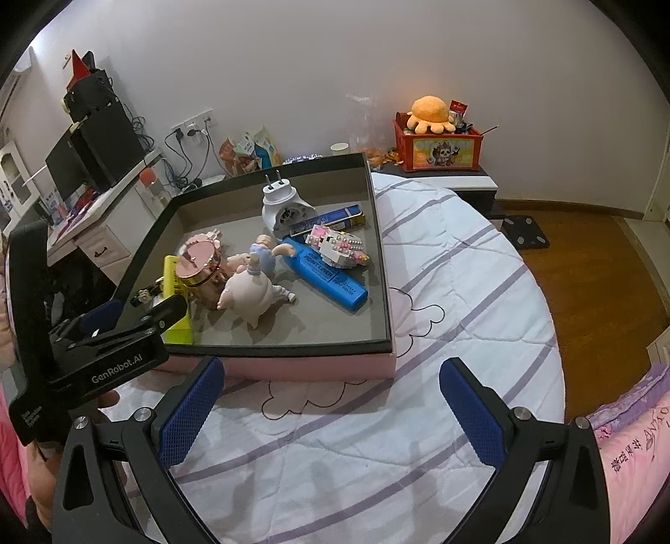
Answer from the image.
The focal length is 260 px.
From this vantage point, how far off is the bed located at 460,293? I'd estimate 20.1 centimeters.
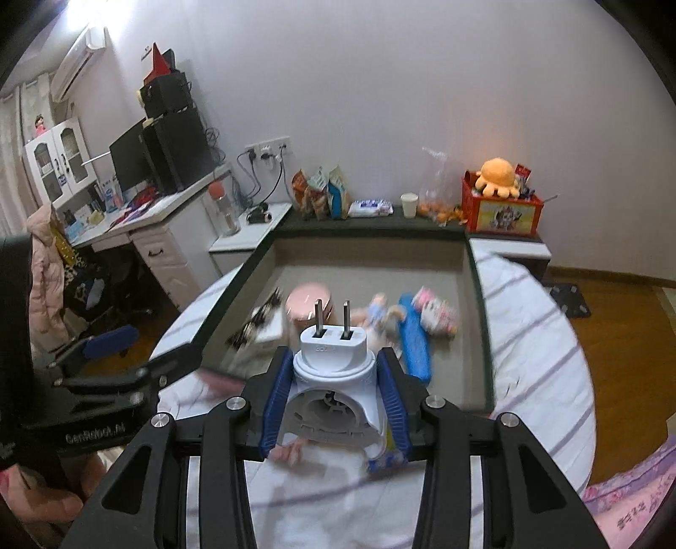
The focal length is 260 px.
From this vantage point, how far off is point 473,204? I'd estimate 85.1 centimeters.
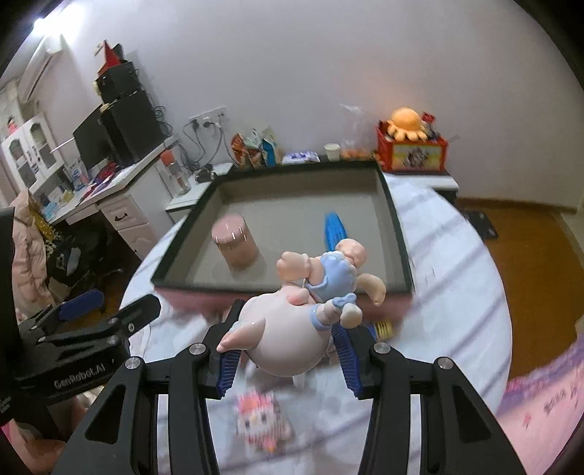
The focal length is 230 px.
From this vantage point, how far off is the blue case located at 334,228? I'd estimate 27.9 centimeters.
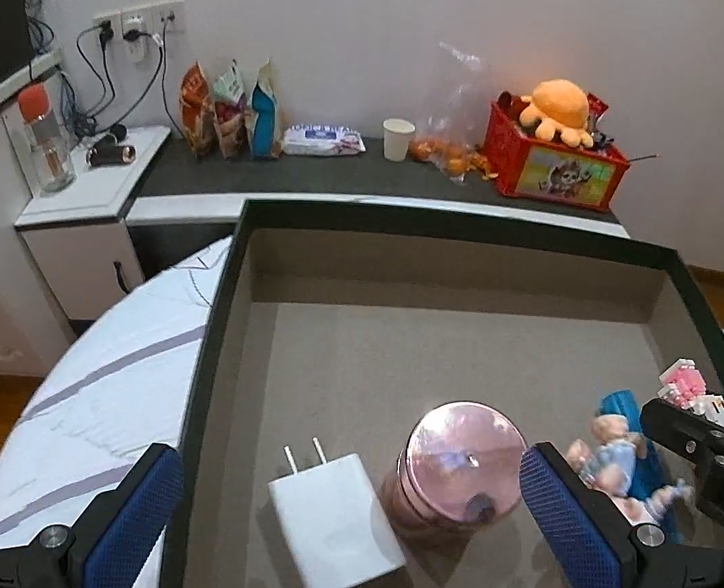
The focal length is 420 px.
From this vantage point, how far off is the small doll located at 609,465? I'd estimate 14.0 centimeters.
